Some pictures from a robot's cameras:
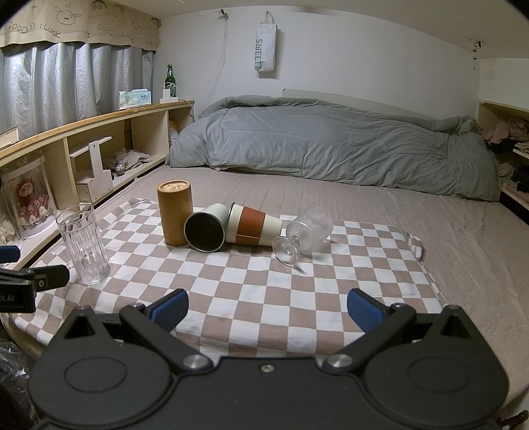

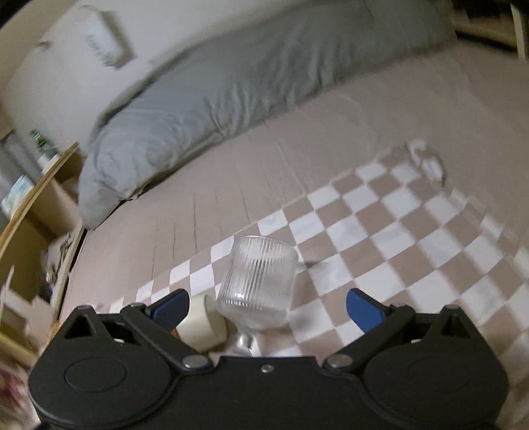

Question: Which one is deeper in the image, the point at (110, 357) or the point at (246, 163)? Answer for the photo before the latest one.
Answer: The point at (246, 163).

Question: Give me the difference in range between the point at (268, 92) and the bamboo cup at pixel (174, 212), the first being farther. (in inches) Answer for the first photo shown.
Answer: 34.9 in.

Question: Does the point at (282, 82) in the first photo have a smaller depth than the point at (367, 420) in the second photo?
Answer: No.

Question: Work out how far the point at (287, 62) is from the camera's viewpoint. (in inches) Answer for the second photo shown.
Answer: 29.6 in.

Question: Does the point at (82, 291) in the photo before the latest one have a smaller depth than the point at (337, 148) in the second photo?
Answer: Yes.

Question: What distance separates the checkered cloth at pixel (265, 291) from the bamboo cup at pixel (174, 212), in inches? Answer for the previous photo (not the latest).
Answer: 9.1 in.

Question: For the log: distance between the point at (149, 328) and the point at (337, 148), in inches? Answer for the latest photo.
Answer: 21.4 in.

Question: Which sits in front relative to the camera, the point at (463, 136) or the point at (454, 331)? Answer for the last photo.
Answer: The point at (454, 331).

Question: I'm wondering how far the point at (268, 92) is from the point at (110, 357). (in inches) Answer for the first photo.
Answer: 61.3 in.

